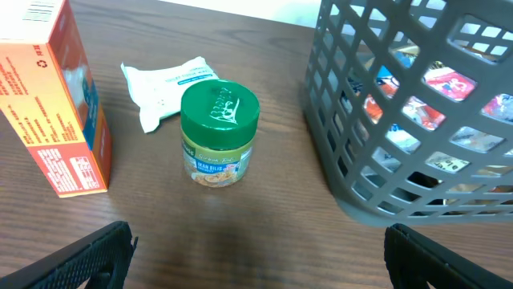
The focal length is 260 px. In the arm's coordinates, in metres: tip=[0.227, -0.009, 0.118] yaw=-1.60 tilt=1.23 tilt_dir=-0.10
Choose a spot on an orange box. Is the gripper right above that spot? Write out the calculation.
Orange box: pixel (50, 107)
Spot straight below the gripper: below the image
Error right in the image ≈ -0.126 m
Error up in the image ≈ 0.087 m
Image right, in the arm's axes = (cos(yaw), sin(yaw)) = (cos(-1.60), sin(-1.60)) = (-0.029, -1.000)
Image up, in the arm's axes = (-sin(yaw), cos(yaw)) = (1.000, -0.029)
Move = error right × image right + error up × image up = -0.126 × (-0.029, -1.000) + 0.087 × (1.000, -0.029) = (0.091, 0.123) m
Goal = tip + move = (0.227, -0.009) + (0.091, 0.123) = (0.318, 0.114) m
Distance to move = √(0.091² + 0.123²) = 0.153 m
Lined up (within 0.02 m)? 0.153 ≥ 0.02, so no
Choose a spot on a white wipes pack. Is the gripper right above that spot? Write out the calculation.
White wipes pack: pixel (157, 87)
Spot straight below the gripper: below the image
Error right in the image ≈ -0.097 m
Error up in the image ≈ 0.204 m
Image right, in the arm's axes = (cos(yaw), sin(yaw)) = (cos(-1.60), sin(-1.60)) = (-0.029, -1.000)
Image up, in the arm's axes = (-sin(yaw), cos(yaw)) = (1.000, -0.029)
Move = error right × image right + error up × image up = -0.097 × (-0.029, -1.000) + 0.204 × (1.000, -0.029) = (0.207, 0.091) m
Goal = tip + move = (0.227, -0.009) + (0.207, 0.091) = (0.434, 0.082) m
Distance to move = √(0.207² + 0.091²) = 0.226 m
Lined up (within 0.02 m)? 0.226 ≥ 0.02, so no
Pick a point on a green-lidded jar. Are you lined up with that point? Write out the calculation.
Green-lidded jar: pixel (220, 103)
Spot straight below the gripper: below the image
Error right in the image ≈ -0.023 m
Error up in the image ≈ 0.131 m
Image right, in the arm's axes = (cos(yaw), sin(yaw)) = (cos(-1.60), sin(-1.60)) = (-0.029, -1.000)
Image up, in the arm's axes = (-sin(yaw), cos(yaw)) = (1.000, -0.029)
Move = error right × image right + error up × image up = -0.023 × (-0.029, -1.000) + 0.131 × (1.000, -0.029) = (0.132, 0.019) m
Goal = tip + move = (0.227, -0.009) + (0.132, 0.019) = (0.359, 0.010) m
Distance to move = √(0.132² + 0.019²) = 0.133 m
Lined up (within 0.02 m)? 0.133 ≥ 0.02, so no
